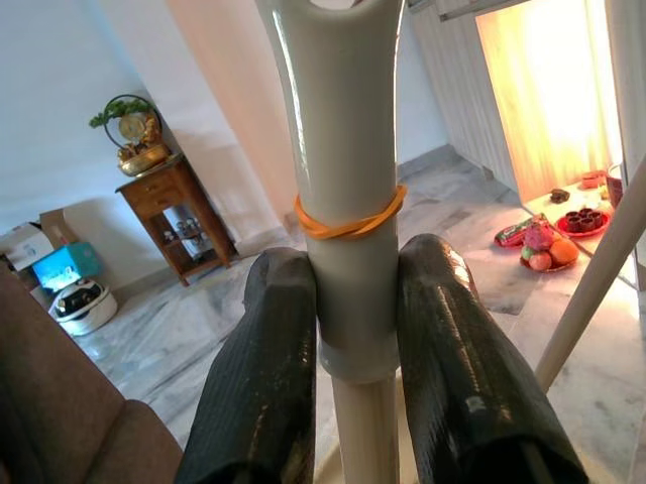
depth at point <325, 171> = 7.5 cm.
which farther point <71, 361> vs point <340, 188> = Point <71, 361>.
Distance (point <325, 171>, point <309, 86>) = 1.5 cm.
depth of point <554, 266> = 124.3 cm.
depth of point <309, 86> = 6.9 cm.
